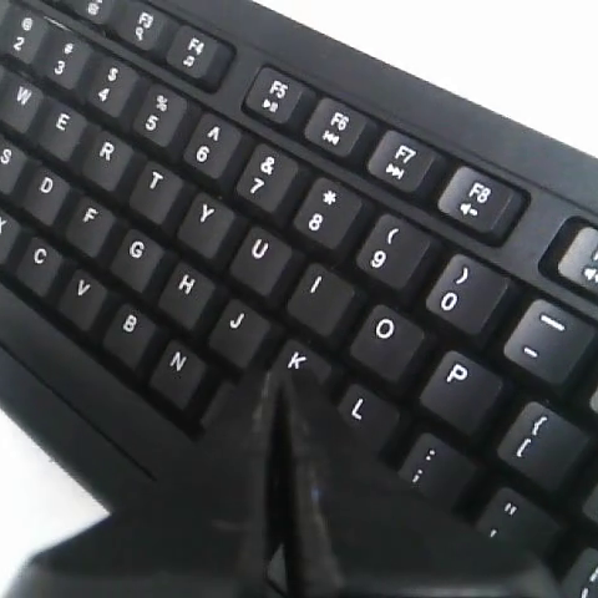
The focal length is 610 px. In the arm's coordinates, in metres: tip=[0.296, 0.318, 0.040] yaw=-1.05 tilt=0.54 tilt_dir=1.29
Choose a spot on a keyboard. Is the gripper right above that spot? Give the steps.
Keyboard: at (140, 202)
Where the gripper would land: (324, 416)
Error right in the image ~ -0.056 m
Error up in the image ~ 0.054 m
Image right, in the arm's axes = (cos(yaw), sin(yaw)) = (cos(-1.05), sin(-1.05)) = (0.498, -0.867)
Image up, in the arm's axes = (-sin(yaw), cos(yaw)) = (0.867, 0.498)
Move = error right * image right + error up * image up = -0.056 * (0.498, -0.867) + 0.054 * (0.867, 0.498) = (0.019, 0.075) m
New position = tip + move = (0.296, 0.318) + (0.019, 0.075) = (0.315, 0.393) m
Distance to move = sqrt(0.019**2 + 0.075**2) = 0.077 m
Lined up (within 0.02 m)? 0.077 >= 0.02, so no
